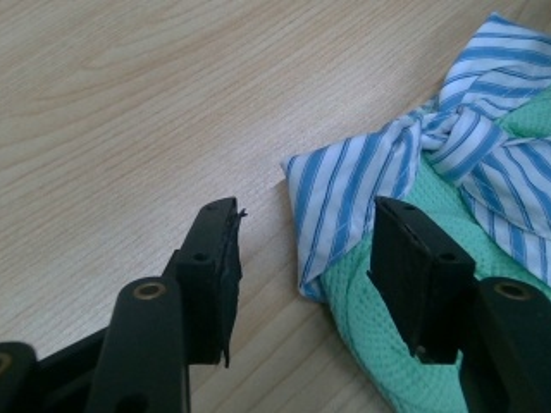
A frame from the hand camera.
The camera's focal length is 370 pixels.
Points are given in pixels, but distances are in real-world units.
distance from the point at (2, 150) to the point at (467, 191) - 174 mm
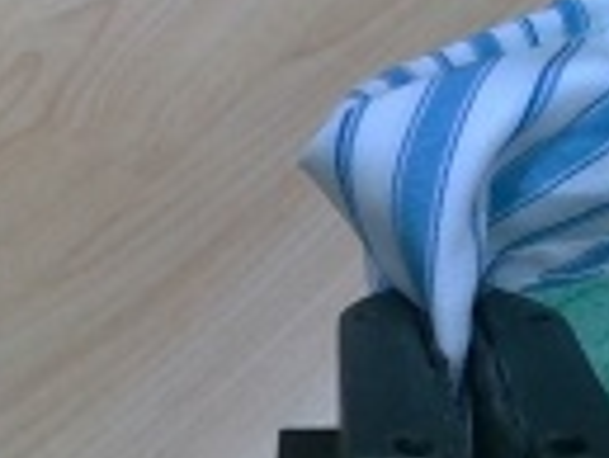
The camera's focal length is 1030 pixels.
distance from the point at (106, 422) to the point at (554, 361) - 149 mm
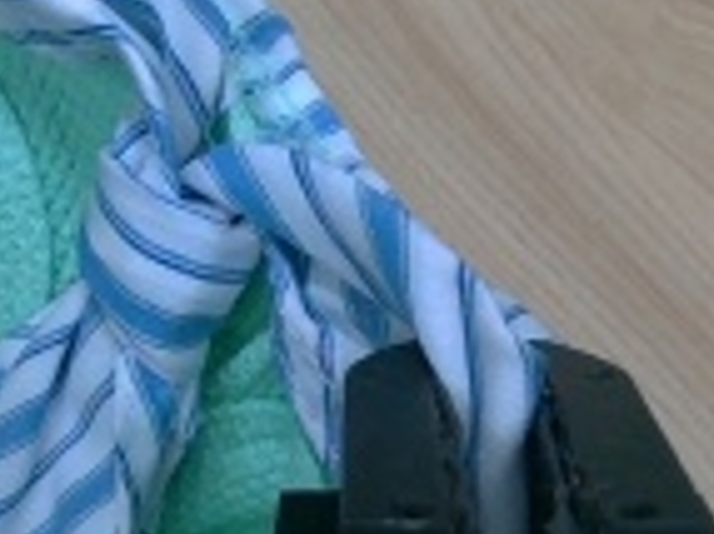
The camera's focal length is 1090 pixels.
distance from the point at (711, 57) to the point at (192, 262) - 173 mm
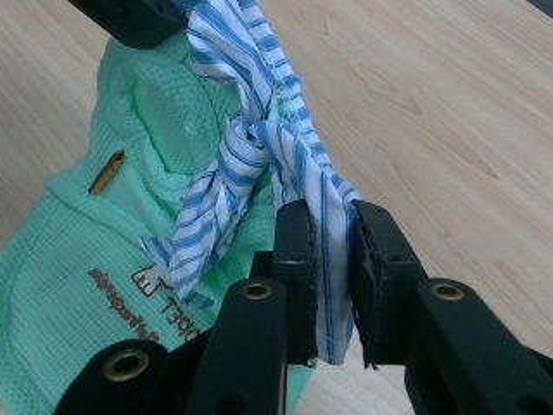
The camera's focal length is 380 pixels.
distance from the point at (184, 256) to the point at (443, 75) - 259 mm
